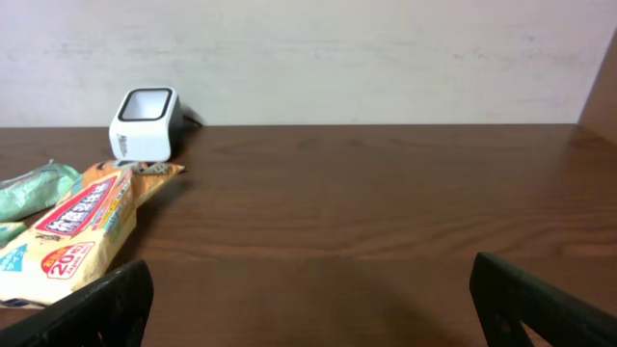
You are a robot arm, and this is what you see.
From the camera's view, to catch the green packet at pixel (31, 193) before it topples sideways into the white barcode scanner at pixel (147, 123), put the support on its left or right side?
Right
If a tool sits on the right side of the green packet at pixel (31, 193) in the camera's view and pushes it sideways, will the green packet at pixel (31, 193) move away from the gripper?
Yes
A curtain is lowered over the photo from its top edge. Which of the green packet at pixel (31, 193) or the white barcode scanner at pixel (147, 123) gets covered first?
The white barcode scanner
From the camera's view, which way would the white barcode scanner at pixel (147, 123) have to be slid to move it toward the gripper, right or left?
Right
